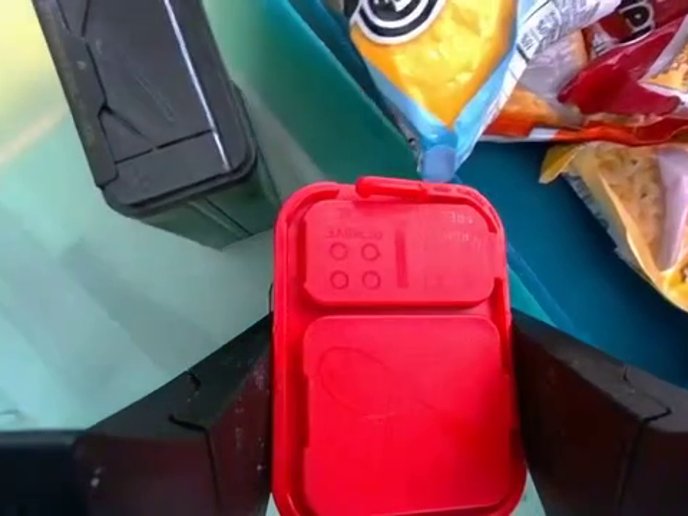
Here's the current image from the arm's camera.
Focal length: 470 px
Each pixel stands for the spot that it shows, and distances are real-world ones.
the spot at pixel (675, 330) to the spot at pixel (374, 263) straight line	15.0 cm
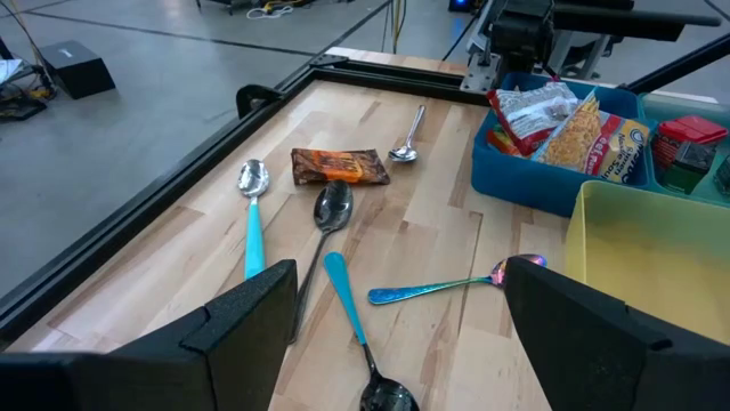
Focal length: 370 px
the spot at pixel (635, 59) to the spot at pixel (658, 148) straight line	237.8 cm
